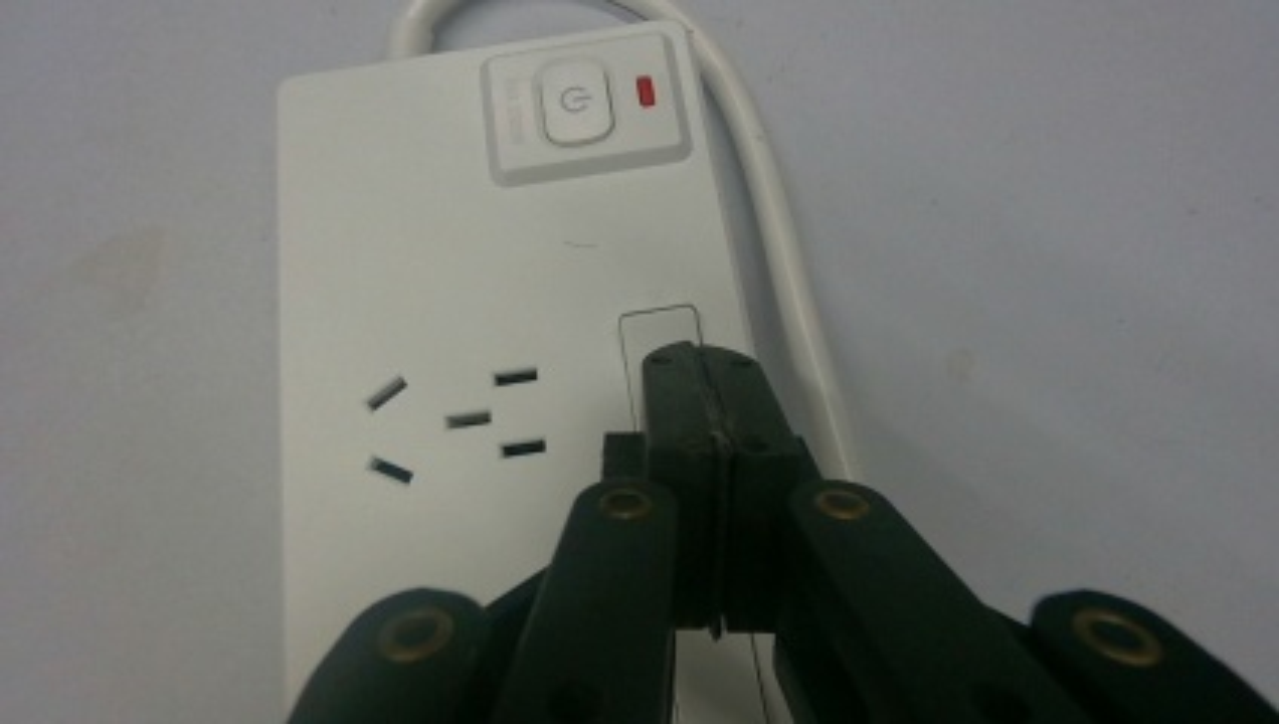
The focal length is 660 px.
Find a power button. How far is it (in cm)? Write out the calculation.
Pixel: (574, 104)
Opposite edges: (541, 102), (607, 102)
Span in pixels = 607 - 541 = 66 px
Real span: about 1.3 cm
Depth = focal length * real span / span in pixels = 660 * 1.3 / 66 = 13.0 cm
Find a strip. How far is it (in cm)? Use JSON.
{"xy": [453, 257], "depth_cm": 12.1}
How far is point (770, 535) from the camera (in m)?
0.07
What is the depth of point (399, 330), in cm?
11.9
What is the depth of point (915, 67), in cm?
15.4
